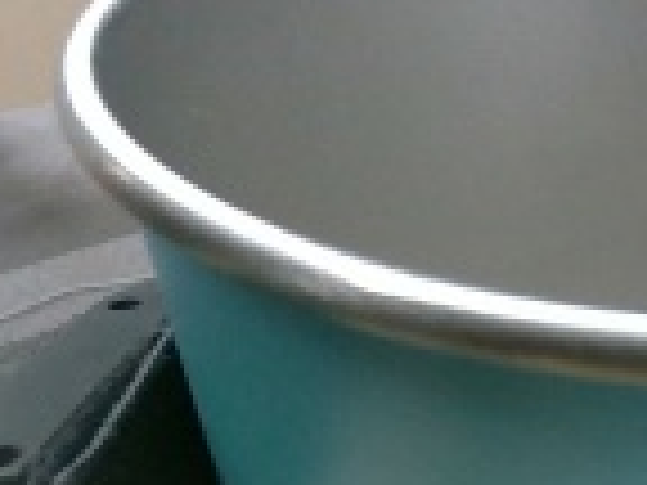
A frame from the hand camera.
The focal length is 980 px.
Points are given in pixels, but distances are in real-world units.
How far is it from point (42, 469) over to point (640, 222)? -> 7.9 cm
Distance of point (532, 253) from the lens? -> 12.5 cm
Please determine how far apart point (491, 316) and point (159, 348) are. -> 4.7 cm
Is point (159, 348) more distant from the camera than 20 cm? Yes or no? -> No
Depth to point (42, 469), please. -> 7.1 cm
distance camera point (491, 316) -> 4.4 cm
